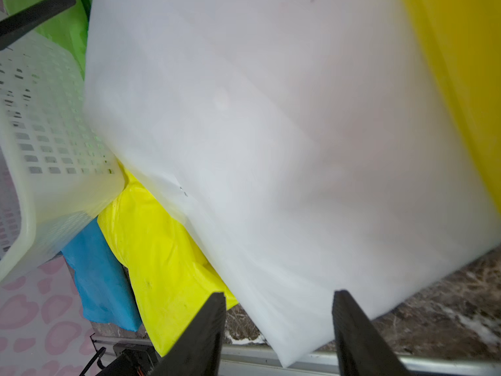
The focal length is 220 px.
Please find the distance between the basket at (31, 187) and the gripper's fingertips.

~21.0 centimetres.

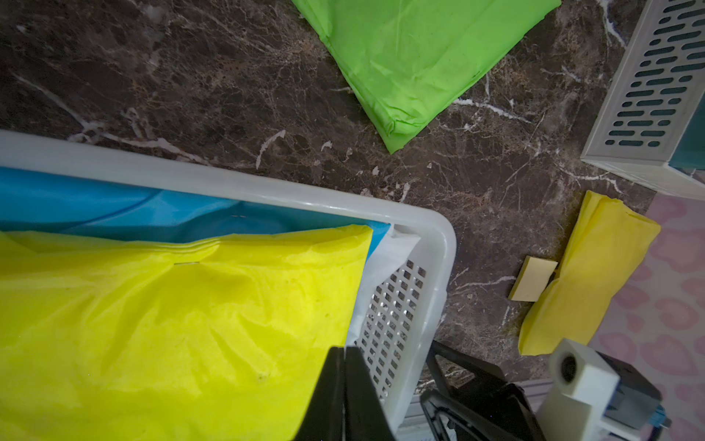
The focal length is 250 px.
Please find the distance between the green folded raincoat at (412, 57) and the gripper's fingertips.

~23.4 centimetres.

